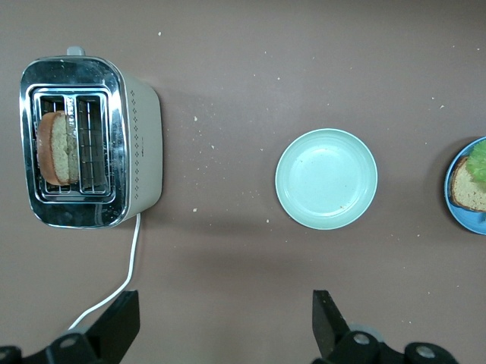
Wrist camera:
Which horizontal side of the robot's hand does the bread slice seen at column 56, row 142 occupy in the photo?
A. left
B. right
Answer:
A
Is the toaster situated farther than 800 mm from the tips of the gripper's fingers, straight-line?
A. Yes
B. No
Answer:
B
